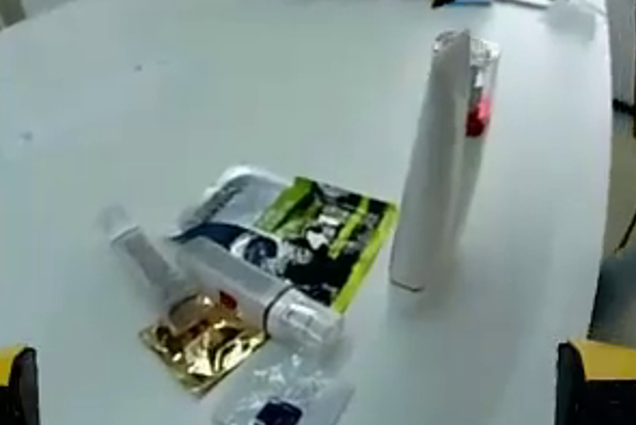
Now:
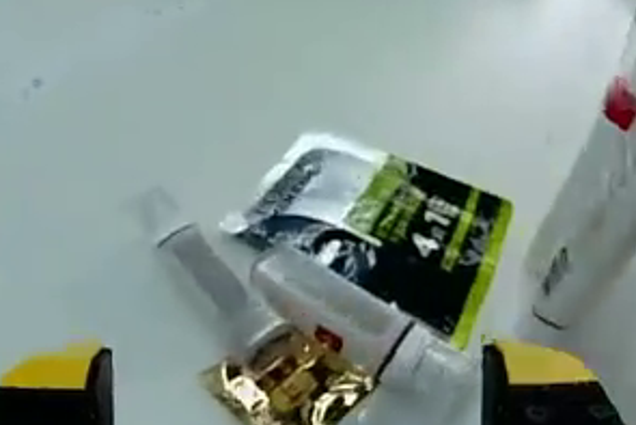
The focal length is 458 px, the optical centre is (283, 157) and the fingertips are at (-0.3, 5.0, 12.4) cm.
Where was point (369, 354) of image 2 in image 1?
[255, 310]
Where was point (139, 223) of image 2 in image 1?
[99, 232]
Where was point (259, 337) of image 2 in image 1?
[177, 298]
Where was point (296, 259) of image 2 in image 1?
[207, 247]
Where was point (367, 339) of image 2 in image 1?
[253, 299]
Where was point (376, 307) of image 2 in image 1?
[265, 278]
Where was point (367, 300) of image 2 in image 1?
[259, 274]
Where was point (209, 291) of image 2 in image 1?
[145, 268]
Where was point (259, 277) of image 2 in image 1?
[182, 260]
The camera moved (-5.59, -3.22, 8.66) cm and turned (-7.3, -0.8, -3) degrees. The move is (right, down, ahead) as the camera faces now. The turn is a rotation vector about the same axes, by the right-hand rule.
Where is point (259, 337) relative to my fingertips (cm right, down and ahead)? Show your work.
In image 1: (177, 298)
Lens distortion: small
Corrected for the turn = (177, 298) rotated by (7.3, 0.8, 3) degrees = (181, 231)
Parallax in y = 231 - 337 = -106 px
Pixels from centre = 231 - 157 = 74 px
Depth = (focal length * move down - pixels from centre * move ahead) / parallax = (458 * (-3.22) - 74 * 8.66) / (-106) = (-1474.76 - 640.84) / (-106) = -2115.6 / (-106) = 20.0 cm
Right of the camera: about -1.1 cm
Down from the camera: about 8.3 cm
From the fingertips = (right, down, depth) - fingertips = (-1.1, 8.3, 20.0) - (-0.3, 5.0, 12.4) = (-0.8, 3.3, 7.6) cm
Between the fingers? no
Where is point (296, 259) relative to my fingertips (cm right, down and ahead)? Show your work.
In image 1: (207, 247)
Lens distortion: small
Corrected for the turn = (207, 247) rotated by (7.3, 0.8, 3) degrees = (212, 184)
Parallax in x = 212 - 296 = -84 px
Pixels from centre = 212 - 283 = -71 px
Depth = (focal length * move right - pixels from centre * move ahead) / parallax = (458 * (-5.59) - (-71) * 8.66) / (-84) = (-2560.22 - (-614.86)) / (-84) = -1945.36 / (-84) = 23.2 cm
Right of the camera = (x - centre x) * depth / focal length = (296 - 283) * 23.2 / 458 = 0.7 cm
Down from the camera = (y - centre y) * depth / focal length = (259 - 157) * 23.2 / 458 = 5.2 cm
From the fingertips = (right, down, depth) - fingertips = (0.7, 5.2, 23.2) - (-0.3, 5.0, 12.4) = (1.0, 0.2, 10.8) cm
Between the fingers? no
